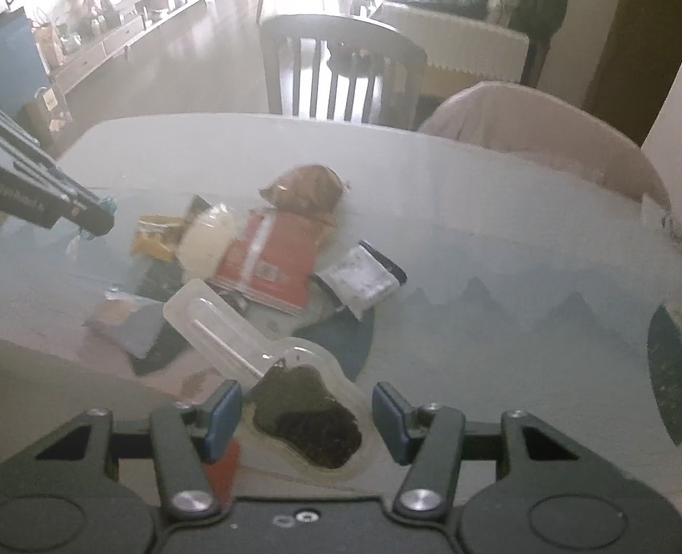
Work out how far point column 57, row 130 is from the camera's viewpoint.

171.9 cm

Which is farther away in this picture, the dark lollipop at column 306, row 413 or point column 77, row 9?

Point column 77, row 9

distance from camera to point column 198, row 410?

9.8 cm

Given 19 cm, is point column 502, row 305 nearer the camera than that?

No

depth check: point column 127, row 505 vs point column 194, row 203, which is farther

Point column 194, row 203

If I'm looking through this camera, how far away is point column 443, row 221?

43.0 cm

